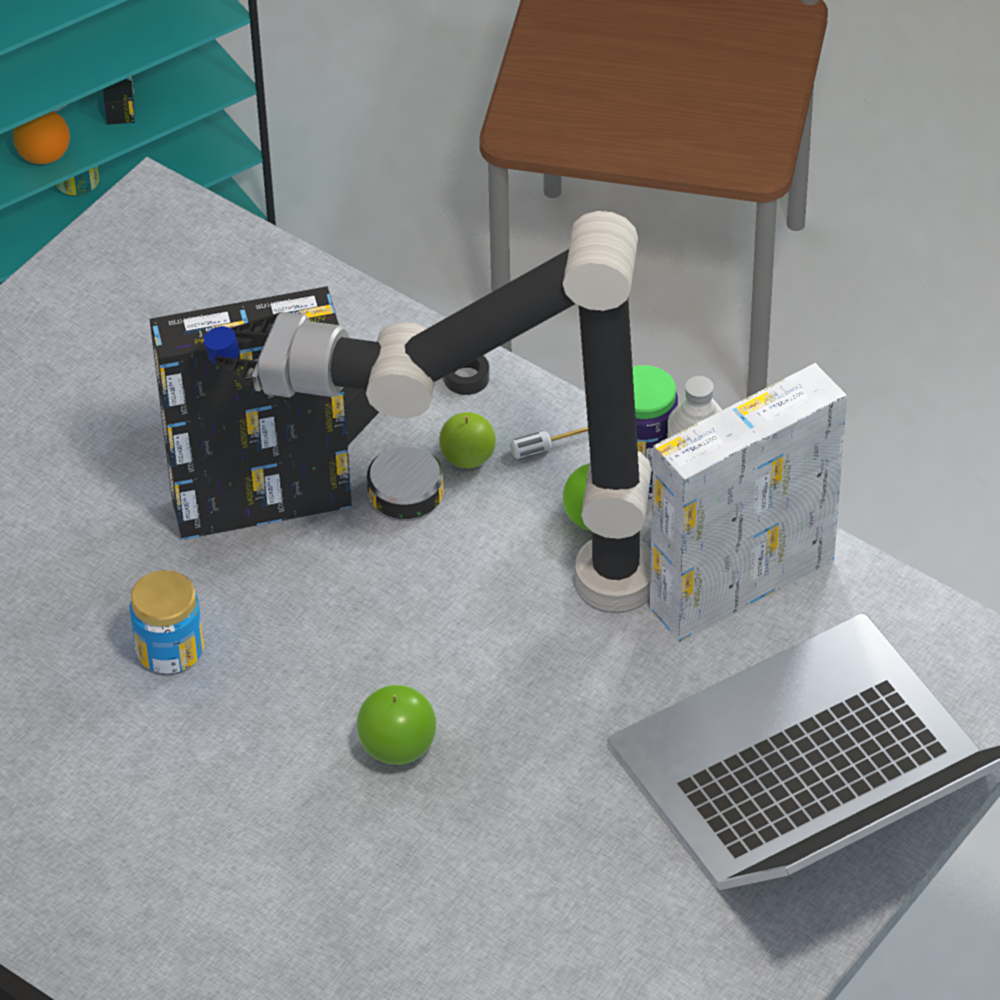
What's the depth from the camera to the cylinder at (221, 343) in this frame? 12.8 ft
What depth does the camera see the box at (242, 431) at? 13.3 ft
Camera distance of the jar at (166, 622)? 13.1 ft
